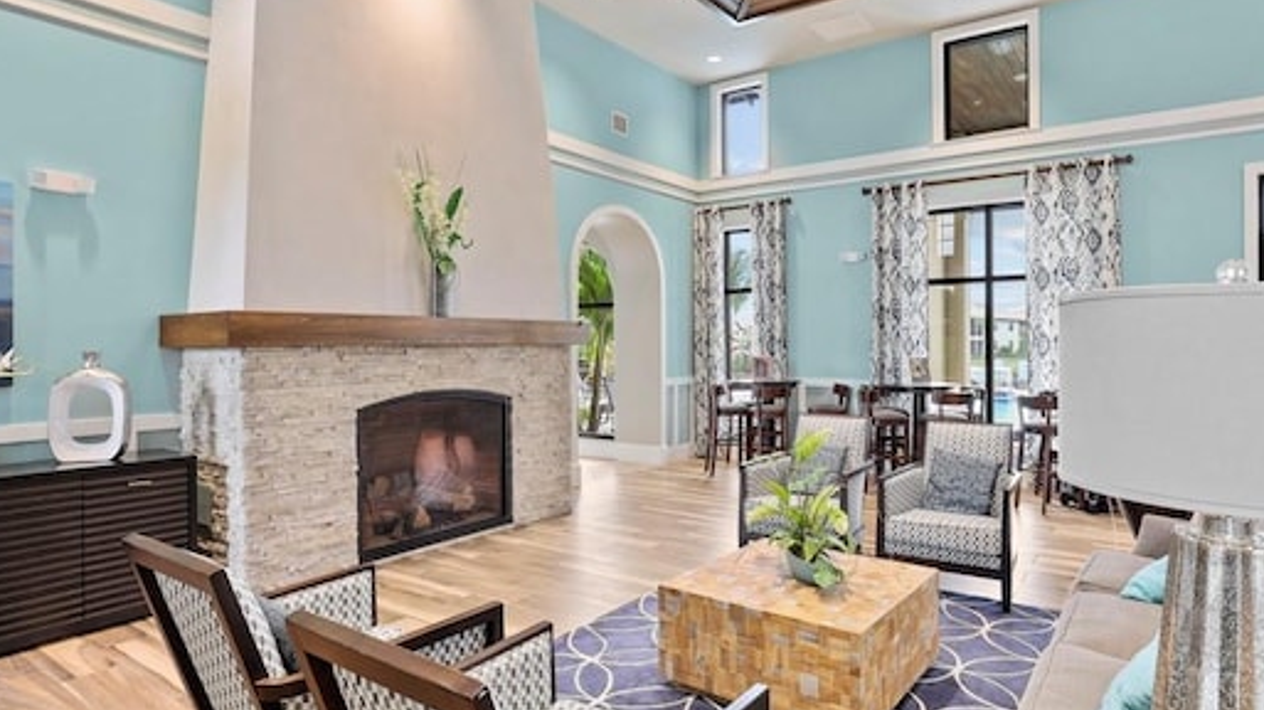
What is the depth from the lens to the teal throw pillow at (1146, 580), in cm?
274.5
